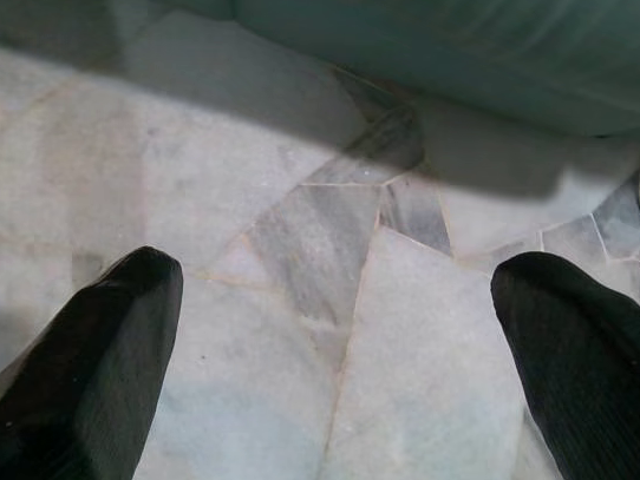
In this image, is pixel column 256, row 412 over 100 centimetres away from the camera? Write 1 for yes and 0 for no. 0
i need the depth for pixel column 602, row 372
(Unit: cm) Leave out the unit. 7.0
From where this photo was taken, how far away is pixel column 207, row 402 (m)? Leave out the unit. 0.623
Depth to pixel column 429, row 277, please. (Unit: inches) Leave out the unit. 27.8
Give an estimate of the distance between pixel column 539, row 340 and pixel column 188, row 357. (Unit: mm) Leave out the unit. 590
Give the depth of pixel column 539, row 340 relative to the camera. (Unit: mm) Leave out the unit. 87
